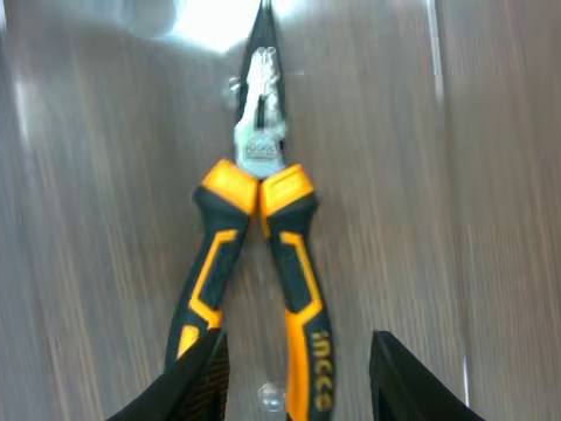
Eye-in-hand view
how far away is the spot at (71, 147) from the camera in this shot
14.5 cm.
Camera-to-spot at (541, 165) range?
15.8 cm.
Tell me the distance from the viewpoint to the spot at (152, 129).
14.7 cm.
